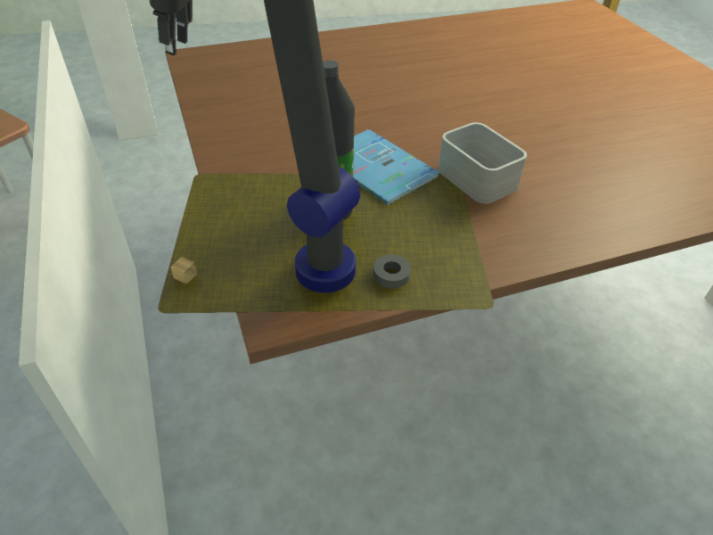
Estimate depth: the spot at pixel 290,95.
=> 0.80 metres
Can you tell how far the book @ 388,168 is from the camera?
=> 1.28 metres
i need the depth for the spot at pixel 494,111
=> 1.49 metres
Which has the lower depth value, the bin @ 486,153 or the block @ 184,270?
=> the block
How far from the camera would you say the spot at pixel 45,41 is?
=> 1.46 metres
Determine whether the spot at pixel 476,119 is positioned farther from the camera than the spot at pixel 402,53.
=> no
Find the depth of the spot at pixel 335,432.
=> 1.74 metres
